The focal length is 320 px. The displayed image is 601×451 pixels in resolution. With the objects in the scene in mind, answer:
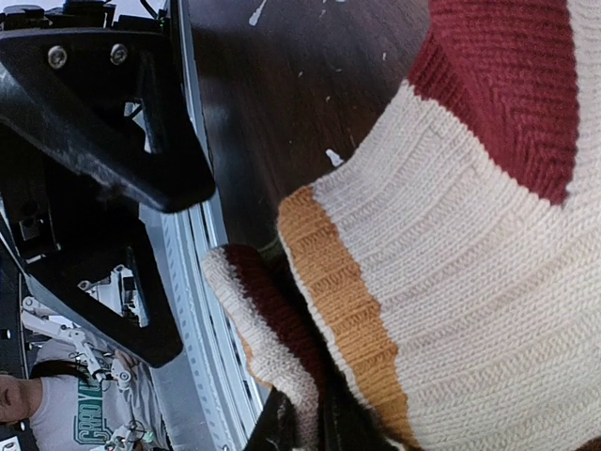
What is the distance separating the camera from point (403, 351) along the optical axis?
6.1 centimetres

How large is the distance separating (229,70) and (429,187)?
0.148 metres

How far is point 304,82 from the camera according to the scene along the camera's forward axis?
11.0 centimetres

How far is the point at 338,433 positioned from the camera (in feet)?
0.204

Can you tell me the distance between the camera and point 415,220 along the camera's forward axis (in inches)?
2.53

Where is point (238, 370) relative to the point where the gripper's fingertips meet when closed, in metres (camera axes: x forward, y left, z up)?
(0.078, 0.041, -0.031)

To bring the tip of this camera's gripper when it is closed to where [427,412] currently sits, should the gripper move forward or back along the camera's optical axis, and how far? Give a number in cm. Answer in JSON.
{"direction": "back", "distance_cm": 3.9}

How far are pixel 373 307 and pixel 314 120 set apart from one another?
6.8 centimetres

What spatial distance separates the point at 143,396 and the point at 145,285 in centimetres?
95.5

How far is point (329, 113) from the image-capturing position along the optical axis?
0.330 ft

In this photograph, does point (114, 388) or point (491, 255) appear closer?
point (491, 255)

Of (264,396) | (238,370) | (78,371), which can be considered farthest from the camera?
(78,371)

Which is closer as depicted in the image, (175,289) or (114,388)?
(175,289)

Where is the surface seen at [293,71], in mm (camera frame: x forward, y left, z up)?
(116, 5, 59)

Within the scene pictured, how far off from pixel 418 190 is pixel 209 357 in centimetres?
19.4

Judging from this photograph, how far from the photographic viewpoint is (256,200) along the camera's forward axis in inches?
5.57

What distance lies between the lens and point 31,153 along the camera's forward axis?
8.3cm

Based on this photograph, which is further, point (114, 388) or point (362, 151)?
point (114, 388)

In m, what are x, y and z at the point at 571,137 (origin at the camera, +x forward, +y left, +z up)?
(0.035, -0.040, 0.013)

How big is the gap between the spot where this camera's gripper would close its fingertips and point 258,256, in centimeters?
4.7

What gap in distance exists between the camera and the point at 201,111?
0.680ft

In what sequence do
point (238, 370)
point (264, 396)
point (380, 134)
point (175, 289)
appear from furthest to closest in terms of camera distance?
point (175, 289) > point (238, 370) > point (264, 396) > point (380, 134)

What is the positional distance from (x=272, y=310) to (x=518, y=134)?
7.4cm

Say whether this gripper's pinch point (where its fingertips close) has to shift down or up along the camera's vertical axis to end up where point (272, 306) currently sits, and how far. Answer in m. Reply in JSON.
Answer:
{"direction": "up", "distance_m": 0.031}

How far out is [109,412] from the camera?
725 mm

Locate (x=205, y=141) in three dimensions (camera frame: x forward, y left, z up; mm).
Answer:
(197, 65, 53)

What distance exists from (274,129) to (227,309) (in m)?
0.075
